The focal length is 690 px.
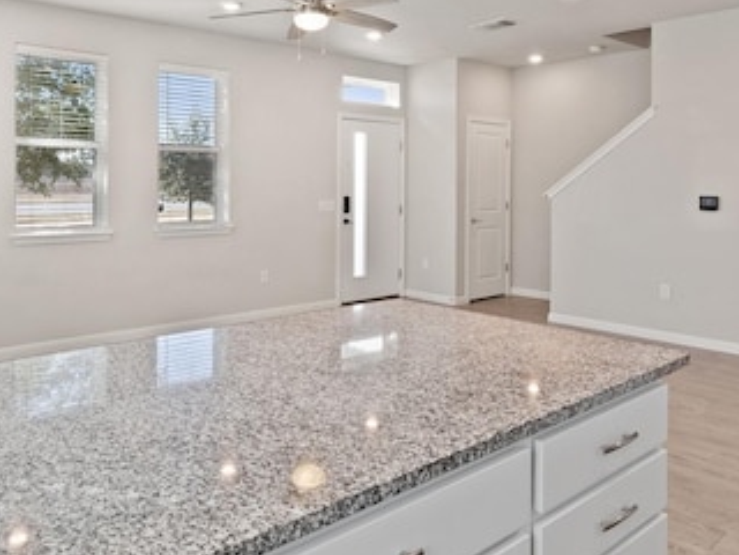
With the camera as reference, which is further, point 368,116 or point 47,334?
point 368,116

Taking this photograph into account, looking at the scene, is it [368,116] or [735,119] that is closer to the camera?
[735,119]

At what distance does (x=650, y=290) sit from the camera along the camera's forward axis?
19.6 ft

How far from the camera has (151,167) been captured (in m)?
5.81

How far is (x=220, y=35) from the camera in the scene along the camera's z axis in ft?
20.0

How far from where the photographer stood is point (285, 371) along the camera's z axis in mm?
1601

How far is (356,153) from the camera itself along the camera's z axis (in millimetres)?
7370

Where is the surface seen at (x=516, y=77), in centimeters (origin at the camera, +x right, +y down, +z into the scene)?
(171, -236, 800)

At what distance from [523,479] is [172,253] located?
5189 mm

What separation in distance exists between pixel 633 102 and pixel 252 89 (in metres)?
3.84

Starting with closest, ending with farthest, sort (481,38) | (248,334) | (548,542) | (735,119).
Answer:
(548,542), (248,334), (735,119), (481,38)

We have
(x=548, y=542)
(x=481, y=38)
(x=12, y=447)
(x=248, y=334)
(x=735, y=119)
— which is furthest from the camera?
(x=481, y=38)

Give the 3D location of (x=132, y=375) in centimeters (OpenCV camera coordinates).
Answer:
(-53, 22, 156)

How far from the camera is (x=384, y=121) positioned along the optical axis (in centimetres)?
757

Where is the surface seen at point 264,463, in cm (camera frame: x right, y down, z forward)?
(-16, 28, 107)

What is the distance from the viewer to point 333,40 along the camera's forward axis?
647 centimetres

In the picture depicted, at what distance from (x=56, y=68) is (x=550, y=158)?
5.19m

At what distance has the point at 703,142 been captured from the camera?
5.51m

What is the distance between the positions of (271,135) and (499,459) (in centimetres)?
572

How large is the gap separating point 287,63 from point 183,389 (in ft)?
18.7

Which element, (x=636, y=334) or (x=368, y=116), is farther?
(x=368, y=116)

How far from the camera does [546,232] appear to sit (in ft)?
25.9

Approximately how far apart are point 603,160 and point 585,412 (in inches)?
203
